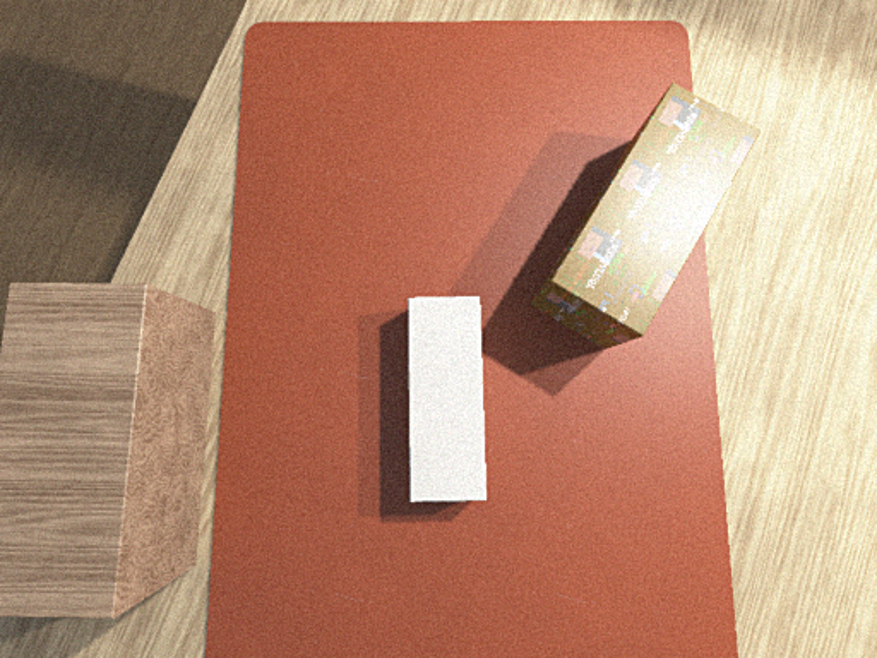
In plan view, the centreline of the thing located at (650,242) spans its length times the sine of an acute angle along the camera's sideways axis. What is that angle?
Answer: 34°
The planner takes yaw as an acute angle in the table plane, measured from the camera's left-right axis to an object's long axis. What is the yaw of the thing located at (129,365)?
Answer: 89°
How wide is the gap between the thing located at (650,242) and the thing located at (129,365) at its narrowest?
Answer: 25.2 centimeters
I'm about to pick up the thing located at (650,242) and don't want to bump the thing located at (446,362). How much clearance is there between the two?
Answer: 4.3 centimeters
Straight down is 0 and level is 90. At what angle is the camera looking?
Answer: 9°
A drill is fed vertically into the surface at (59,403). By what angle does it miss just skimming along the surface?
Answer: 90°
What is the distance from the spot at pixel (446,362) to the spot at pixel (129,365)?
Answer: 19.9 centimeters
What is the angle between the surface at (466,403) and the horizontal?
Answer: 0°
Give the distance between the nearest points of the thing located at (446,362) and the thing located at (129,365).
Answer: 15.7 centimeters
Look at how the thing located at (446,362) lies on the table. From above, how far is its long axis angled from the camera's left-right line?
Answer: 89°
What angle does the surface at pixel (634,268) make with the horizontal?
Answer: 0°
